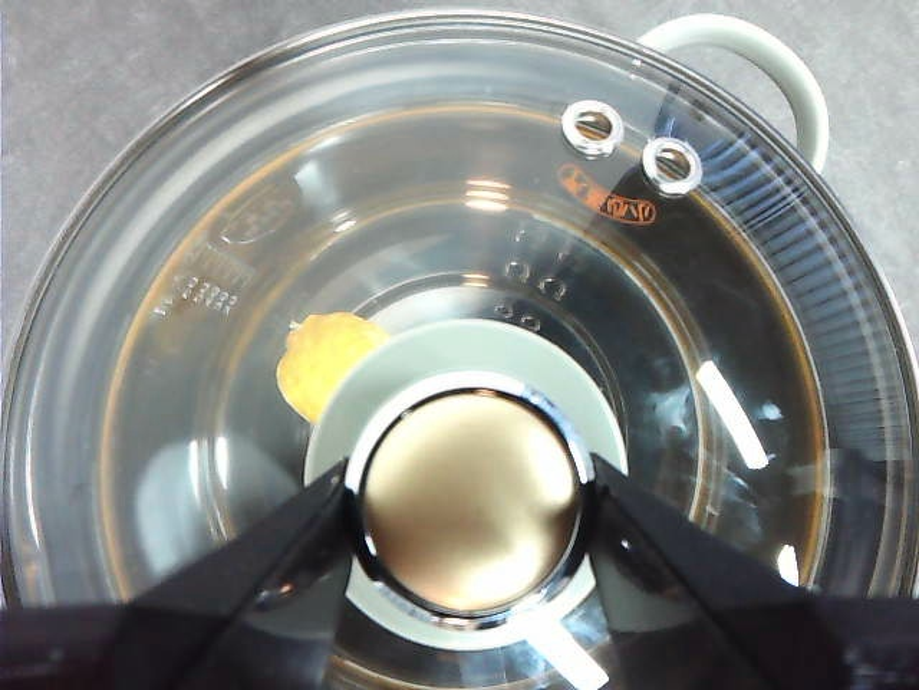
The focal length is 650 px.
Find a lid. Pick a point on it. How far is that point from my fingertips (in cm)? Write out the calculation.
Where the fingertips would meet: pixel (469, 477), depth ≈ 13.3 cm
Lid: pixel (710, 355), depth ≈ 20.8 cm
Ahead = object depth - fingertip depth = 20.8 - 13.3 = 7.5 cm
Right of the fingertips ≈ 7.6 cm
Down from the fingertips ≈ -2.4 cm
Straight-line distance = sqrt(ahead^2 + right^2 + down^2) = sqrt(7.5^2 + 7.6^2 + (-2.4)^2) = 10.9 cm
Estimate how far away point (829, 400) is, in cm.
18.6
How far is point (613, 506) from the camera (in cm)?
11.1
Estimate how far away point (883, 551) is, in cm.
17.5
